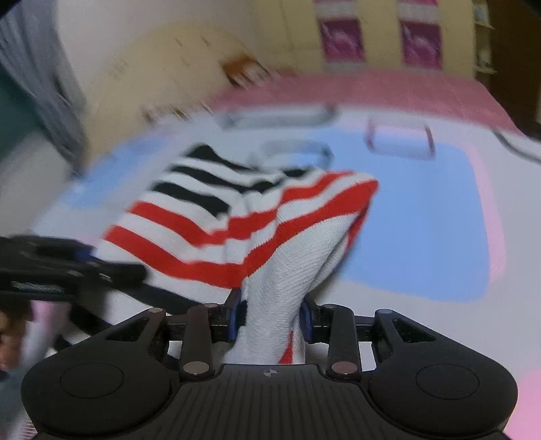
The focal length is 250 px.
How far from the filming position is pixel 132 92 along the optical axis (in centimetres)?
93.3

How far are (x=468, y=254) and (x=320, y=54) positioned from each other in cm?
233.9

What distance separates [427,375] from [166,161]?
0.479 m

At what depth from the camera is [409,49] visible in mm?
1461

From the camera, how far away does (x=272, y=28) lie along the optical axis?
5.671ft

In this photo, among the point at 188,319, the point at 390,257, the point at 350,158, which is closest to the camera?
the point at 188,319

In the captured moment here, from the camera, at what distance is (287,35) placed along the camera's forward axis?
1750 millimetres

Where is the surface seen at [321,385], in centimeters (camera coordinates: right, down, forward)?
(1.2, 3.6, 5.4)

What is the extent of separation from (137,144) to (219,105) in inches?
35.99

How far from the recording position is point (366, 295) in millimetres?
173

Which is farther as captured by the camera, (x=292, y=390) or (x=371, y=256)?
(x=371, y=256)

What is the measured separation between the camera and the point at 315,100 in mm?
1161

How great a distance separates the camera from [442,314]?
0.459 feet

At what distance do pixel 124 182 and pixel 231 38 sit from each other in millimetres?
1721

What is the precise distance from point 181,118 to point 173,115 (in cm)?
6.9

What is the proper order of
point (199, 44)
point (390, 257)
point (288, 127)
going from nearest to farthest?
point (390, 257) < point (288, 127) < point (199, 44)

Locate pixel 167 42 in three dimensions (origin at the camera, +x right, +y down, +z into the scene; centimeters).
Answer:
(-57.4, -107.4, 100.5)

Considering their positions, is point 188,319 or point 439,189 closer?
point 188,319

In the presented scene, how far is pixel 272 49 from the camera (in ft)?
6.214

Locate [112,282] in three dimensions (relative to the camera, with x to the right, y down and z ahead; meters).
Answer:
(-0.122, 0.034, 0.165)

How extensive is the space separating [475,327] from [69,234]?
0.549 m

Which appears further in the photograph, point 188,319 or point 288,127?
point 288,127

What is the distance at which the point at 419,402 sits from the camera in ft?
0.141
